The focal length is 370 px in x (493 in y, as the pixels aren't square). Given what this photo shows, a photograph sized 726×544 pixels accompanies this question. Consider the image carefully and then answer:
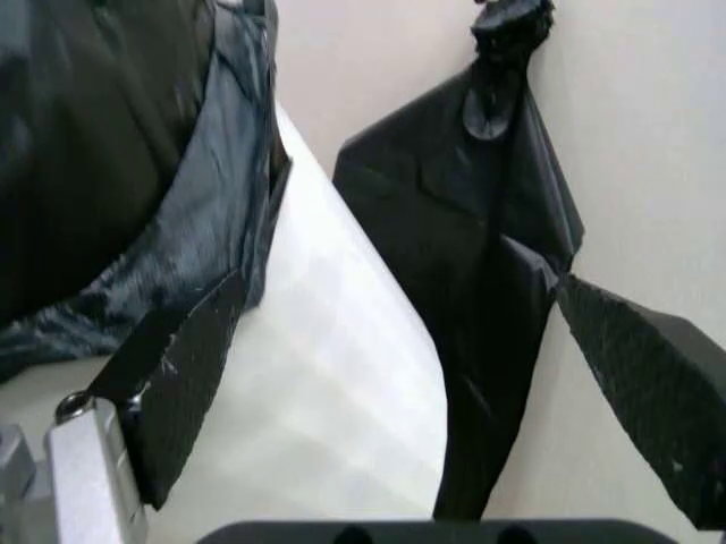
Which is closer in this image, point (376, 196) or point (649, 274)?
point (649, 274)

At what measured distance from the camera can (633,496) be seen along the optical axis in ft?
1.08

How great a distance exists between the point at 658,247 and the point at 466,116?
20.3 centimetres

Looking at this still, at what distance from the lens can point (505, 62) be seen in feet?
1.20

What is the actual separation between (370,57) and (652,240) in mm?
367

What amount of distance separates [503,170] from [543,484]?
0.805 ft

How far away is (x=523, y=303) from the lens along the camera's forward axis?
323 mm

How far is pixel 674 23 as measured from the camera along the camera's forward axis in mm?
321

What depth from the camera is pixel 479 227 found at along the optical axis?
1.332ft

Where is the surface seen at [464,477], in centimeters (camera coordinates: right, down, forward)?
(10.2, 14.8, 35.5)

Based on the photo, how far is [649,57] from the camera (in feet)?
1.08

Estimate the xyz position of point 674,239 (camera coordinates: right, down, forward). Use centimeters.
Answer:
(27.6, -2.2, 31.7)

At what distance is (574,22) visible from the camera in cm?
36.6

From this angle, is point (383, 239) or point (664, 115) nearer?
point (664, 115)

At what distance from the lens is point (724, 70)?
302 millimetres

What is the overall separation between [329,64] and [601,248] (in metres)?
0.40

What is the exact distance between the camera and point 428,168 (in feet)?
1.42

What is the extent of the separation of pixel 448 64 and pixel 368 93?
116 mm

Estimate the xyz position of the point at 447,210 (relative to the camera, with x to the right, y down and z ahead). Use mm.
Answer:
(102, -56, 427)

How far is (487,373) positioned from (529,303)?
0.07 metres

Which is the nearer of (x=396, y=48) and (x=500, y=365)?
(x=500, y=365)
